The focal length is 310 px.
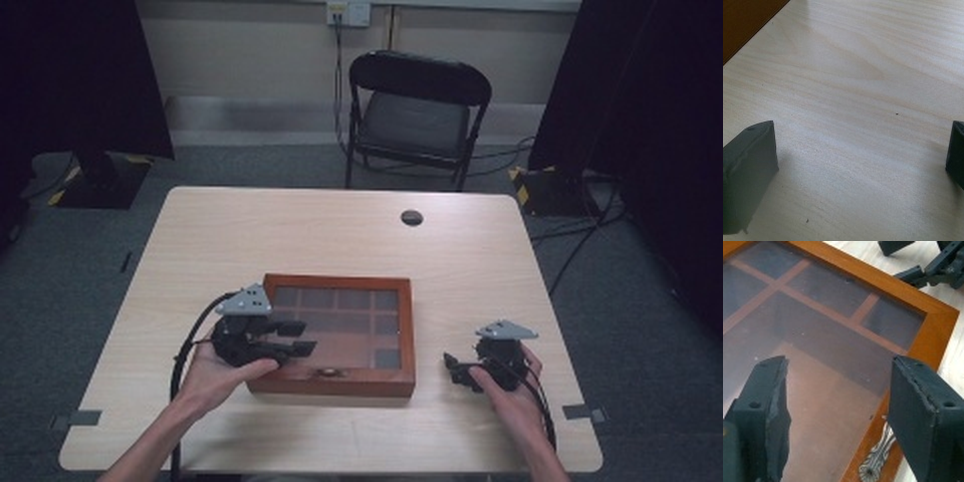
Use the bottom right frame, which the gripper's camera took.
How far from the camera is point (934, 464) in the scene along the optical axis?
7.9cm

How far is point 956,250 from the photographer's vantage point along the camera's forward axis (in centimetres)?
31.8

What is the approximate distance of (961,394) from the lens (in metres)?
0.29

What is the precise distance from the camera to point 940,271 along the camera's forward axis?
31.5 centimetres
